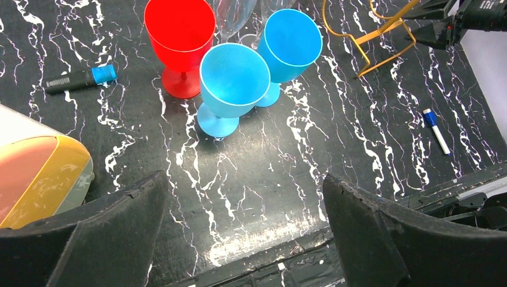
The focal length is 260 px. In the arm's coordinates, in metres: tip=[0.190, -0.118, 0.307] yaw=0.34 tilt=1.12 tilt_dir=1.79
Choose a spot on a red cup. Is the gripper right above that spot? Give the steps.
Red cup: at (180, 22)
Going straight down, the gripper lands at: (203, 195)
Gap right in the picture ≈ -0.052 m
Gap up in the picture ≈ 0.225 m
Picture right, in the arm's axes = (cos(yaw), sin(yaw)) = (cos(0.34), sin(0.34)) = (0.943, 0.333)
Picture up, in the arm's axes = (-sin(yaw), cos(yaw)) = (-0.333, 0.943)
Move = gap right × picture right + gap up × picture up = -0.052 × (0.943, 0.333) + 0.225 × (-0.333, 0.943) = (-0.124, 0.195) m
New position = tip + move = (0.190, -0.118) + (-0.124, 0.195) = (0.066, 0.077) m
Distance to move = √((-0.124)² + 0.195²) = 0.231 m
Lined up (within 0.02 m)? 0.231 ≥ 0.02, so no
